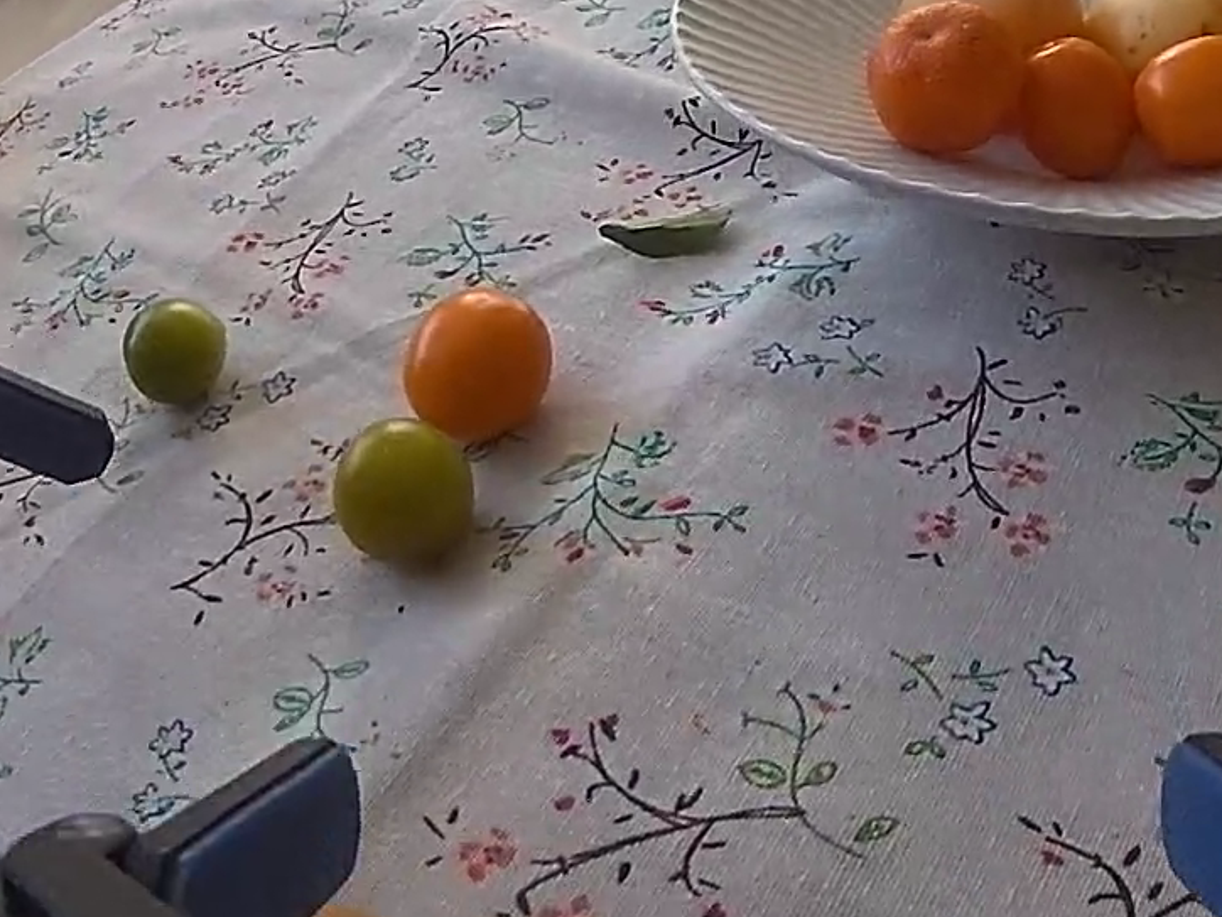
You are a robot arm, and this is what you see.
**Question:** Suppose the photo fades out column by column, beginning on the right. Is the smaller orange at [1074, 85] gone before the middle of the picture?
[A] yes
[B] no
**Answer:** A

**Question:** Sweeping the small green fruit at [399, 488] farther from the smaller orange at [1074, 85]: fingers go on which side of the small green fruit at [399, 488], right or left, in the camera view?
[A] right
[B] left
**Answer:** A

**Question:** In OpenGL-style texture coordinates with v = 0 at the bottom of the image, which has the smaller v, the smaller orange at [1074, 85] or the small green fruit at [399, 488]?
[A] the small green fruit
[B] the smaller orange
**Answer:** A

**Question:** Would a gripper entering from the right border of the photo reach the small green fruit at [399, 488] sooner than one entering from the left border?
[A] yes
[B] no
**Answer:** B

